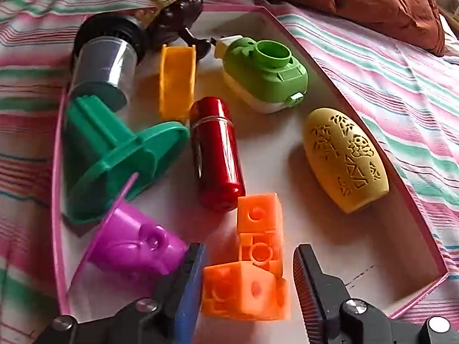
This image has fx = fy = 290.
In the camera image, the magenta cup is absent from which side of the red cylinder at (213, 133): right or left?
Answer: Right.
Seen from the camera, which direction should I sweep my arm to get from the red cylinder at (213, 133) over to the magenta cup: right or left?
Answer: Left.
